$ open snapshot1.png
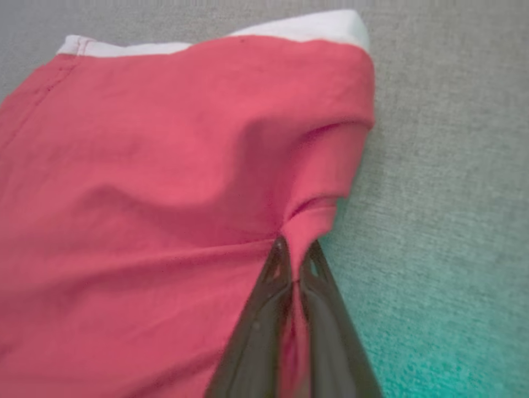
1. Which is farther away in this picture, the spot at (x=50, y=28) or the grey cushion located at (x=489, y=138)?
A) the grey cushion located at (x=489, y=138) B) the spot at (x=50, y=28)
B
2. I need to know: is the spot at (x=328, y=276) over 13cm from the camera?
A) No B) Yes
A
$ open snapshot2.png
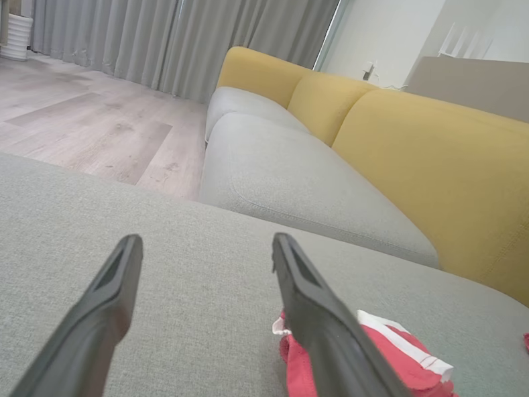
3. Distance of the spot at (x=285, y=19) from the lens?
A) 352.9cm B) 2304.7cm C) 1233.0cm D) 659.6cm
A
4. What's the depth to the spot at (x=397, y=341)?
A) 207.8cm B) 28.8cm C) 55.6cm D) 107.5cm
B
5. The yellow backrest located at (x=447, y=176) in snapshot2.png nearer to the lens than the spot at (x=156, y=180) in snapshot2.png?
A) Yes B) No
A
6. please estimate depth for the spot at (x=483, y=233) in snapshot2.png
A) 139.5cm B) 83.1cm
B
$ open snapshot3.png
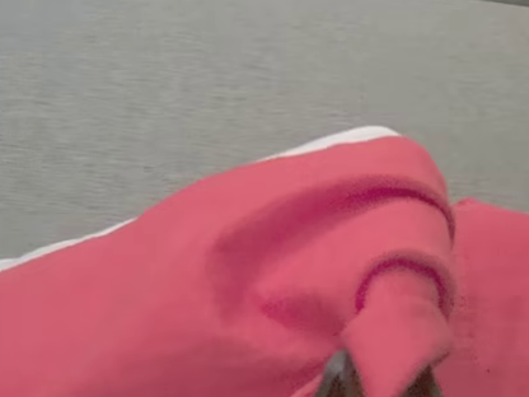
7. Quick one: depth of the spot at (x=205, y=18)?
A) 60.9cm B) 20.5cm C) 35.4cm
C
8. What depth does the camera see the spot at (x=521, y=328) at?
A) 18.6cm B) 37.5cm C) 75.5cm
A
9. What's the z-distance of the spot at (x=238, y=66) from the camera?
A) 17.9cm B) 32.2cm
B
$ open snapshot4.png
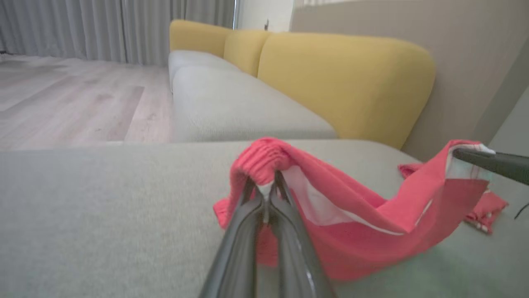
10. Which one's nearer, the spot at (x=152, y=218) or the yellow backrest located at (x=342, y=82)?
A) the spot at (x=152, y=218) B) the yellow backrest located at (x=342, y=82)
A
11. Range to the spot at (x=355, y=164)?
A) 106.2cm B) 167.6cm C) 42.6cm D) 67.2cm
C
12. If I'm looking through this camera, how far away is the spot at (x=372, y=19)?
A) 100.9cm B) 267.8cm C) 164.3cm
A
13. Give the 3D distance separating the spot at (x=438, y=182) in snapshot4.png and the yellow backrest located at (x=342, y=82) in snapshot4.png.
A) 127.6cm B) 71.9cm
B
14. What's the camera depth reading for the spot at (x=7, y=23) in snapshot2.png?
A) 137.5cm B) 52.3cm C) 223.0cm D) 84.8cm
C
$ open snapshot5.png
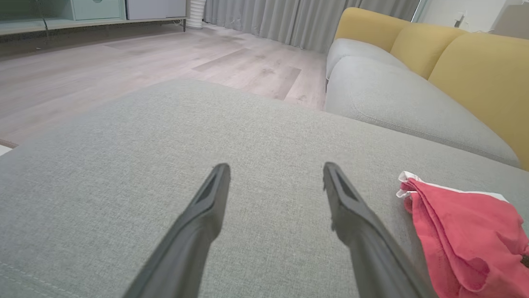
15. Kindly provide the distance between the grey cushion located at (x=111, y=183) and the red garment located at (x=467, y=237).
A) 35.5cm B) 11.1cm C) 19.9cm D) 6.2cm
A
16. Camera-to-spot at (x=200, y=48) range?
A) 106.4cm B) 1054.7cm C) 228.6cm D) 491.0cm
C
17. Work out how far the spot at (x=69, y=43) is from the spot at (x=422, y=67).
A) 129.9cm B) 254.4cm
B
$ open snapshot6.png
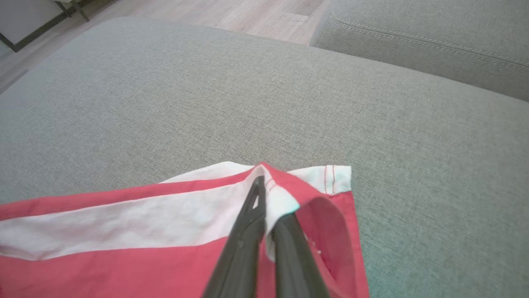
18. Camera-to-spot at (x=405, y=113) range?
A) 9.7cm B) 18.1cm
B
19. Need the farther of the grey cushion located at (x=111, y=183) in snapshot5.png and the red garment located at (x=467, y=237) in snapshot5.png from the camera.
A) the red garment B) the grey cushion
B
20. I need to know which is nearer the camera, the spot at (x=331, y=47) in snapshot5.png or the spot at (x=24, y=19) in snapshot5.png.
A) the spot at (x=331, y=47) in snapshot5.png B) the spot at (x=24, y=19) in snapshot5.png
B
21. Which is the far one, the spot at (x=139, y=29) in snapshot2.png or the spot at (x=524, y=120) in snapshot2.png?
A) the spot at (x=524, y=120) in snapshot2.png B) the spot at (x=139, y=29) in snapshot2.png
B
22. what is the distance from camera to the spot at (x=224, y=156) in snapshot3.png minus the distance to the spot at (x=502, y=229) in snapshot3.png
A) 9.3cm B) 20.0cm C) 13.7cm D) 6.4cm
D
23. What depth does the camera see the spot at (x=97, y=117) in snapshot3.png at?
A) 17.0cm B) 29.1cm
B
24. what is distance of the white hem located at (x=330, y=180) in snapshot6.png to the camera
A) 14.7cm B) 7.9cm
A
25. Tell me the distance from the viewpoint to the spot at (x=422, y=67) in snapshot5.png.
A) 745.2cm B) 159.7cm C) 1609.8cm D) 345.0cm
B
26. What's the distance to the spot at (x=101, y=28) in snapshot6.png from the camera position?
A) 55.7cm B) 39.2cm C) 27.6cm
B
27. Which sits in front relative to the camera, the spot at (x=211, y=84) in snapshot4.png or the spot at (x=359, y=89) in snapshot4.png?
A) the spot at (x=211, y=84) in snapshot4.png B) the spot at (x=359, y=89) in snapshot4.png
B
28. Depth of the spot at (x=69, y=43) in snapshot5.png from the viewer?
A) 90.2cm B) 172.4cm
B
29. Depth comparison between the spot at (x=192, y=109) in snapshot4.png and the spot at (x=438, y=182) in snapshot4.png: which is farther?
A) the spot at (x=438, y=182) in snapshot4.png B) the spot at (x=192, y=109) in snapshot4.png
B
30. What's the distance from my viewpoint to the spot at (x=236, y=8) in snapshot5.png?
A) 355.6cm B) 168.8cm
A
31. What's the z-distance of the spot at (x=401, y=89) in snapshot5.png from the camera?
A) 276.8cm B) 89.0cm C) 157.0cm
B
